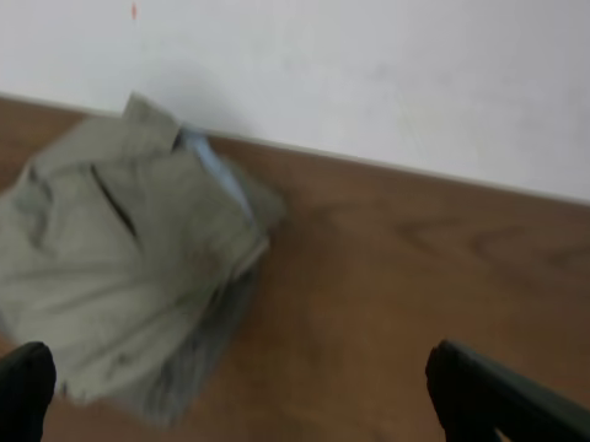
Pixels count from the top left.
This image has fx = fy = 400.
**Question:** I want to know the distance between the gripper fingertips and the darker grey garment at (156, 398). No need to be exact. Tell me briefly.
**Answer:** From the end effector fingertips to the darker grey garment at (156, 398) it is 31 cm.

